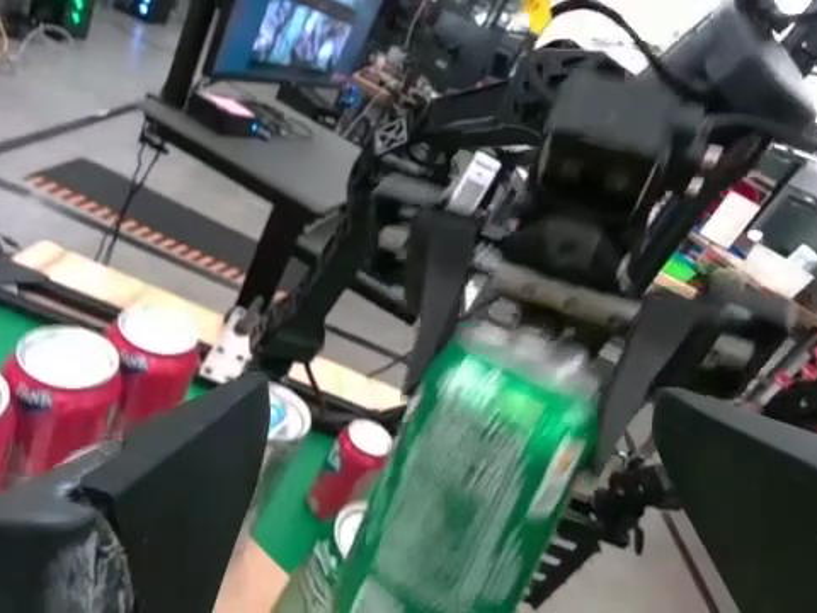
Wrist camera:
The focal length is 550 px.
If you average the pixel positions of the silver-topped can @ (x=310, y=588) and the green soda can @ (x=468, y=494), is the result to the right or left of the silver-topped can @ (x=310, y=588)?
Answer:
right
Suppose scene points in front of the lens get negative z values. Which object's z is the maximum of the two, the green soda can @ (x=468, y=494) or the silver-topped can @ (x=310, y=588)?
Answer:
the green soda can
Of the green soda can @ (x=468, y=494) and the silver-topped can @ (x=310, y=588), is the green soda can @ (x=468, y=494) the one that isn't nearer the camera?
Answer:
no
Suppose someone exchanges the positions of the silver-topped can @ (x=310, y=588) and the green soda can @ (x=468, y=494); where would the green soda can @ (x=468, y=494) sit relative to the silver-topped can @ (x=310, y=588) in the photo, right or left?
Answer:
left
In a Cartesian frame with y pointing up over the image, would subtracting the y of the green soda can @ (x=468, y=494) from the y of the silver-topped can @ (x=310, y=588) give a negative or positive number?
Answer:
negative
